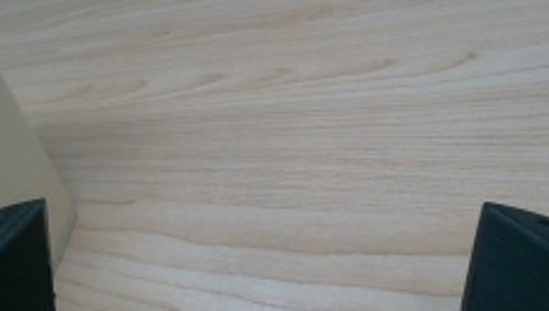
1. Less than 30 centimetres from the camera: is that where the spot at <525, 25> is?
yes
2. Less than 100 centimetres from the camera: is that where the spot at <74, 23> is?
yes
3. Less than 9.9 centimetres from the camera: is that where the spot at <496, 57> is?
no
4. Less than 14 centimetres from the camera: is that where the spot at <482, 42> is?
no
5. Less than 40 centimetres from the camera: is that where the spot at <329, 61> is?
yes
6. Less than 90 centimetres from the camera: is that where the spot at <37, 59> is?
yes
